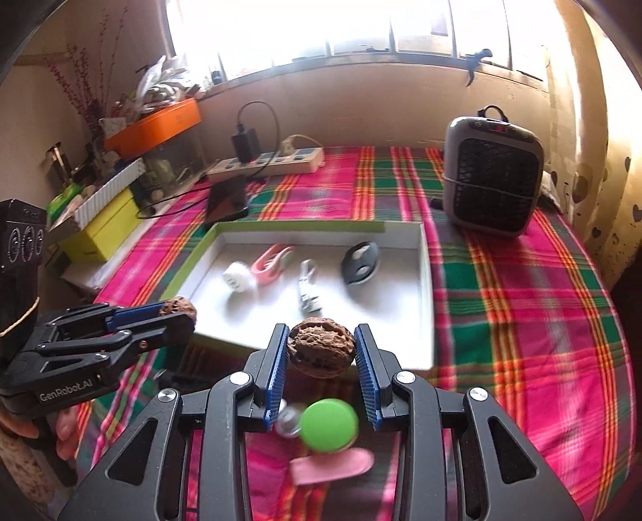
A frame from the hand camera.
1. Tell me the distance from the viewpoint to point (492, 93).
A: 32.9 centimeters B: 68.9 centimeters
A
2. Find the depth of the heater seen at (493, 176).
A: 12.8 centimeters B: 19.3 centimeters
B
3. Point (461, 103) — depth?
A: 37.7 centimeters B: 80.6 centimeters
A
4. From this vantage point, how far off is point (403, 359)?
A: 10.4 centimeters B: 27.6 centimeters C: 16.9 centimeters
C
5. Depth estimate for point (311, 309), please.
A: 21.1 centimeters B: 12.6 centimeters
A
6. Work out how far point (304, 180) is from the heater seen at (493, 176).
A: 29.8 centimeters B: 60.1 centimeters
A
7. point (149, 302) vs point (304, 180), which is further away
A: point (304, 180) B: point (149, 302)
A
8. Distance of point (403, 359) relative to point (492, 93)?
A: 56.9 centimeters B: 91.7 centimeters
A
